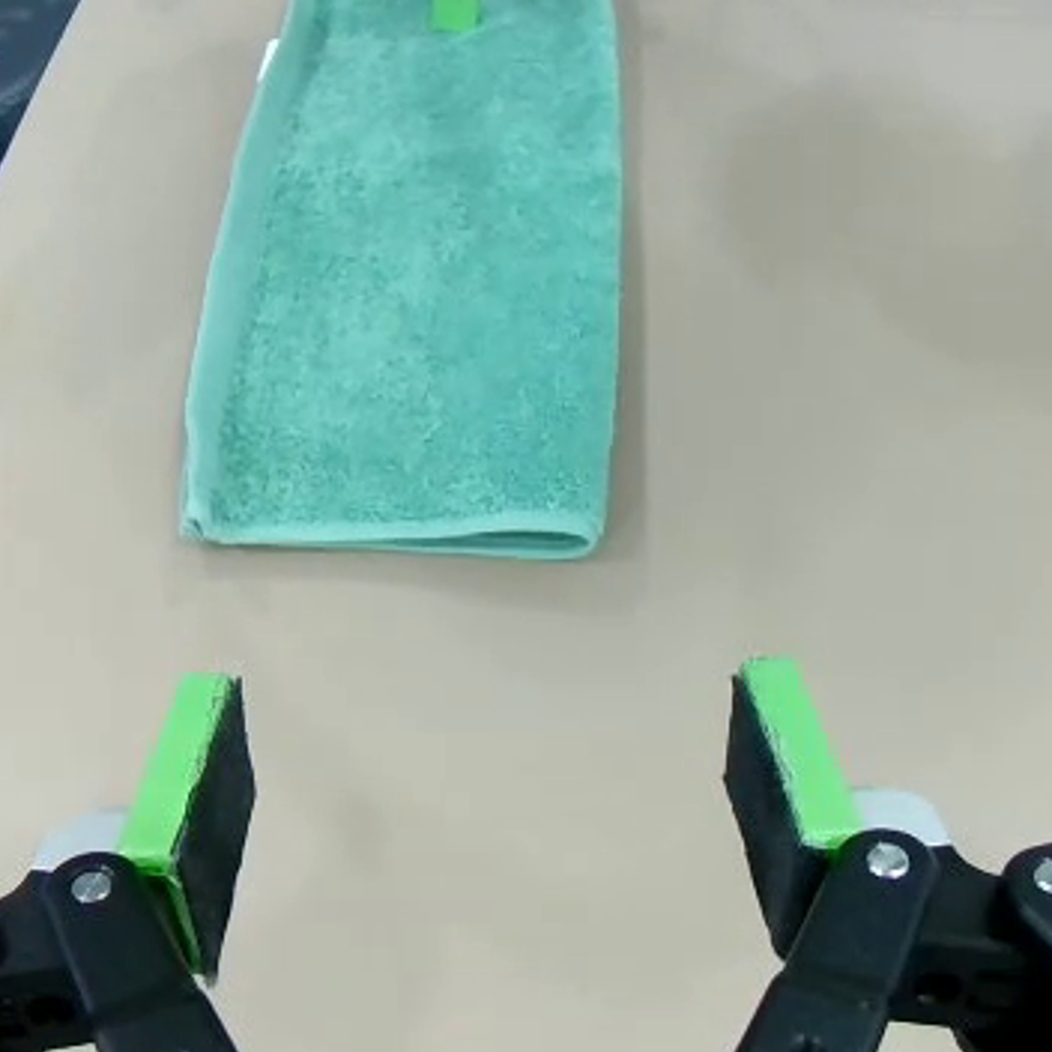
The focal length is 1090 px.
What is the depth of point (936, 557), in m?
0.379
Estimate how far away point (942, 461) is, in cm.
39.8
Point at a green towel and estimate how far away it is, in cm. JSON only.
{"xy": [404, 381], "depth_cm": 42.5}
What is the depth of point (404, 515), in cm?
39.7
